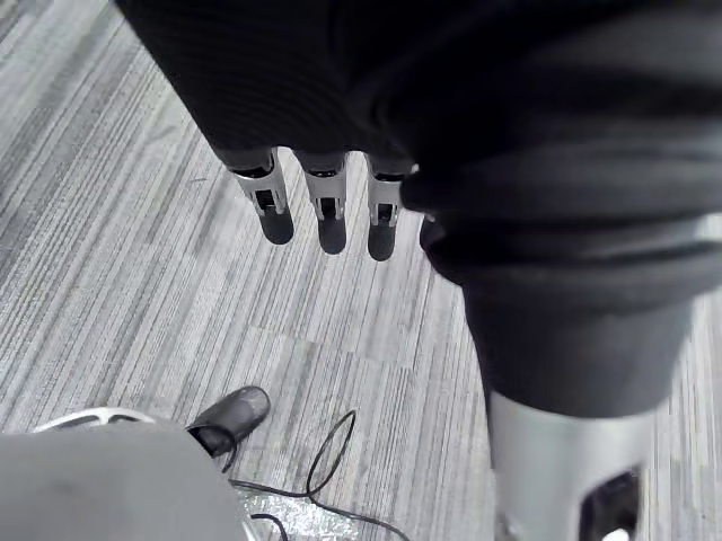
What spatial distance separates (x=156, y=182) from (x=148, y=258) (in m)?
0.145

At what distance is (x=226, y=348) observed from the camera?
1.907ft

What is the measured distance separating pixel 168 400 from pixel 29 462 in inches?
17.96

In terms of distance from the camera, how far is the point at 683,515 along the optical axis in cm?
69.1

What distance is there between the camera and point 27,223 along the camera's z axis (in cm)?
55.8

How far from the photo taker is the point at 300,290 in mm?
631

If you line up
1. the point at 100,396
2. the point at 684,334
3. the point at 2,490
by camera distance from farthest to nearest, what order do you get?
the point at 100,396 → the point at 2,490 → the point at 684,334

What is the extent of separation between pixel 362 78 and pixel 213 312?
59.9cm

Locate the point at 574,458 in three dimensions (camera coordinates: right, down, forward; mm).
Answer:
(39, 33, 66)

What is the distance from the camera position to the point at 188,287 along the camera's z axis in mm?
591

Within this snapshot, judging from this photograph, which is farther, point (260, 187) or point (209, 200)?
point (209, 200)

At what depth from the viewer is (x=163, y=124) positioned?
25.50 inches

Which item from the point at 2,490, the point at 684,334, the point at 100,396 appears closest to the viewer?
the point at 684,334

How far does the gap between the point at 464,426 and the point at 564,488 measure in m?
0.629

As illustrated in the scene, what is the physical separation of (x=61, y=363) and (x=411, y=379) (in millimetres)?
561

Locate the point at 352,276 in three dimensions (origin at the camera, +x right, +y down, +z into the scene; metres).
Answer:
(-0.033, -0.014, 0.658)

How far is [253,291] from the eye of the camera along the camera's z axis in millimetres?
612

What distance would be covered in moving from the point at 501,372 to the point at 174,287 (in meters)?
0.628

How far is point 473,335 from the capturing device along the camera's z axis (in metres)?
0.075

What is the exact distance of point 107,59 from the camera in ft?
2.143

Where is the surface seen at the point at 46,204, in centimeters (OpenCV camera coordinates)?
(-53.9, -13.4, 57.2)

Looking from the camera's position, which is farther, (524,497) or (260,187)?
(260,187)

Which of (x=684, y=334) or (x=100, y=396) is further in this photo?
(x=100, y=396)
